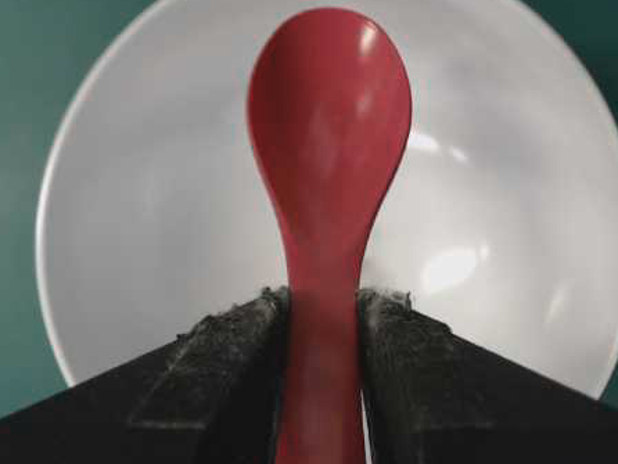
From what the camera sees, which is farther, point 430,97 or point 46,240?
point 430,97

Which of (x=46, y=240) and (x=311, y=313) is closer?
(x=311, y=313)

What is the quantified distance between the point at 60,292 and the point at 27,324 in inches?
3.36

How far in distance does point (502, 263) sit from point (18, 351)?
179 mm

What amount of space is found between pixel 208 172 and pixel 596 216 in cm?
12.5

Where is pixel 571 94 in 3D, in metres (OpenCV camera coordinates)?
(0.076, -0.040, 0.259)

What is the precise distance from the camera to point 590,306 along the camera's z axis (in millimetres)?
238

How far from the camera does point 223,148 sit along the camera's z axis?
11.86 inches

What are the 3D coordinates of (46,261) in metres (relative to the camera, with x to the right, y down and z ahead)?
(-0.074, 0.008, 0.256)

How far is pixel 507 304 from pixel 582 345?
0.119 feet

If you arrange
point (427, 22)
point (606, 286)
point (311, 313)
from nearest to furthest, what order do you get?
point (311, 313) < point (606, 286) < point (427, 22)

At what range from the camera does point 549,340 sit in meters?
0.246

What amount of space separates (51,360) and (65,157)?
0.101m

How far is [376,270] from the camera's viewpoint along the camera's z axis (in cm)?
29.1

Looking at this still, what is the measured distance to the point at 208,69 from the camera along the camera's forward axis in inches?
11.49

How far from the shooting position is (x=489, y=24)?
26.8 centimetres

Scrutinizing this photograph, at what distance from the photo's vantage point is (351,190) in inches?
6.93

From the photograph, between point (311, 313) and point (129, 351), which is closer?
point (311, 313)

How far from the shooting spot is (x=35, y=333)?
33.2cm

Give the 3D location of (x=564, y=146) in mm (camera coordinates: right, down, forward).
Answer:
(76, -26, 268)

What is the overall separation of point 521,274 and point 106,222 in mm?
126

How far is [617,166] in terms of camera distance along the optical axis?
0.806 feet

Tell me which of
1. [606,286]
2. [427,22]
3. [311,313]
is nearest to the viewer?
[311,313]
